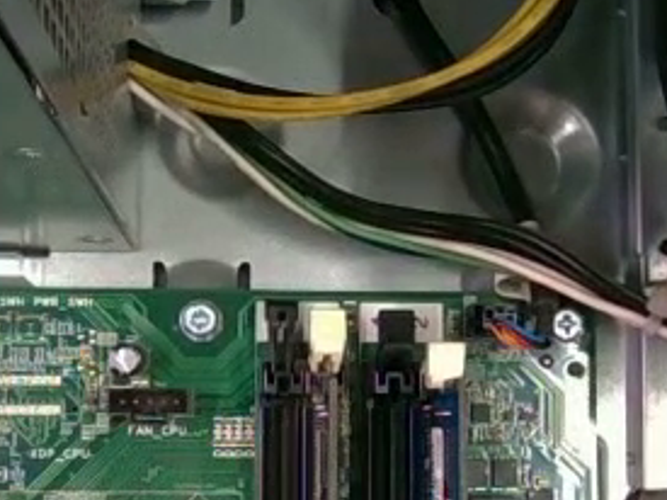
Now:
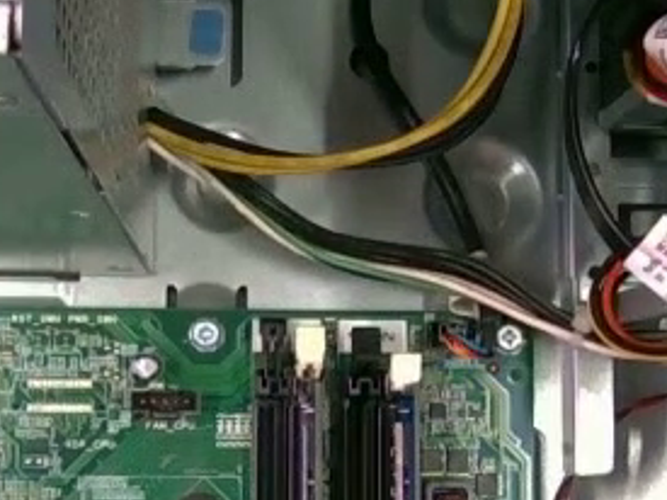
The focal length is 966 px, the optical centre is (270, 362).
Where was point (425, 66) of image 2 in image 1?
[462, 2]
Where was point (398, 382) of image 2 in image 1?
[436, 377]
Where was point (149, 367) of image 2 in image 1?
[130, 360]
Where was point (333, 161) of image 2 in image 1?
[355, 101]
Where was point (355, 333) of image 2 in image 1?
[382, 318]
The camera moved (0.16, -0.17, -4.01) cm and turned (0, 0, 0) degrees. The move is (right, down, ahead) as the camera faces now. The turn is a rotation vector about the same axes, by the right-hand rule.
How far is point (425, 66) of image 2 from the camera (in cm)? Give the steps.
In image 1: (462, 2)
Lens distortion: small
Corrected for the turn = (462, 2) rotated by (0, 0, 0) degrees = (462, 2)
Shift in y = 2 - 66 = -64 px
Pixels from centre = 2 - 362 = -360 px
Depth = (focal length * move down - pixels from centre * move ahead) / shift = (966 * (-0.17) - (-360) * (-4.01)) / (-64) = (-164.22 - 1443.6) / (-64) = -1607.82 / (-64) = 25.1 cm
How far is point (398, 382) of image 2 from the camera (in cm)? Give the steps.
In image 1: (436, 377)
Lens distortion: small
Corrected for the turn = (436, 377) rotated by (0, 0, 0) degrees = (436, 377)
Shift in x = 436 - 398 = 38 px
Pixels from centre = 436 - 270 = 166 px
Depth = (focal length * move right - pixels from centre * move ahead) / shift = (966 * 0.16 - 166 * (-4.01)) / 38 = (154.56 - (-665.66)) / 38 = 820.22 / 38 = 21.6 cm
